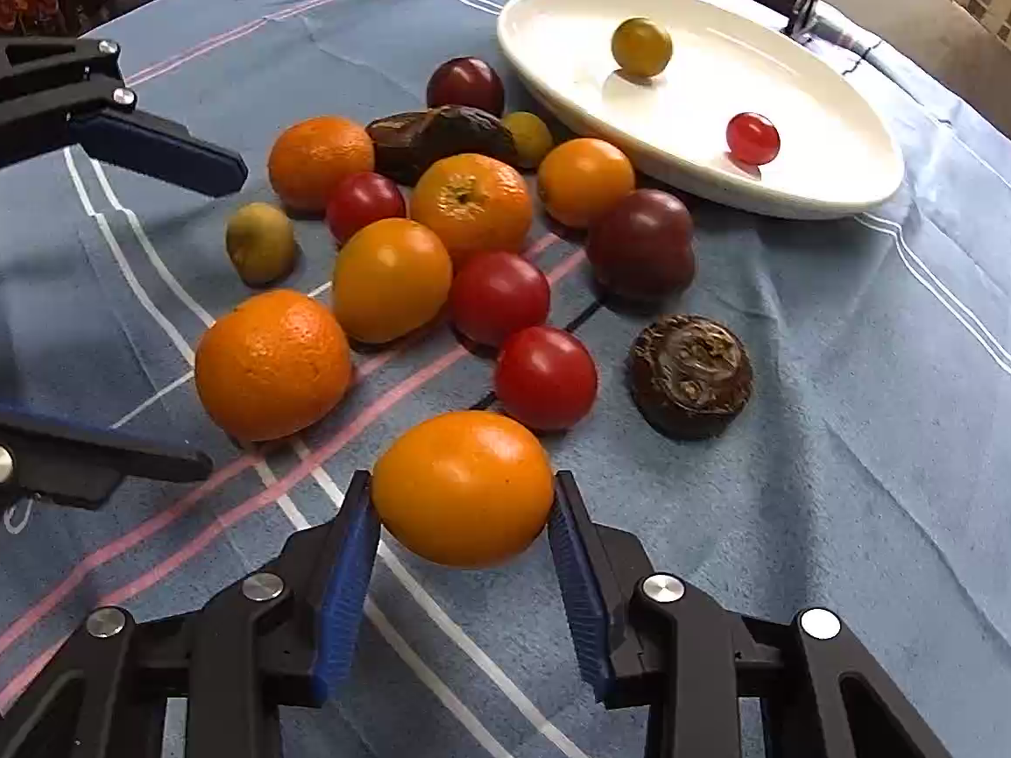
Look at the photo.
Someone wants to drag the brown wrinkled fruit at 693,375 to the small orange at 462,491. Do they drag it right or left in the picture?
left
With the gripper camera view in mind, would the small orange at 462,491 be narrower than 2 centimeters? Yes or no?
No
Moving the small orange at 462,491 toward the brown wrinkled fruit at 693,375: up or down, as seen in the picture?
up
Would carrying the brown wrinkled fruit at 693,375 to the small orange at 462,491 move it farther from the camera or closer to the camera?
closer
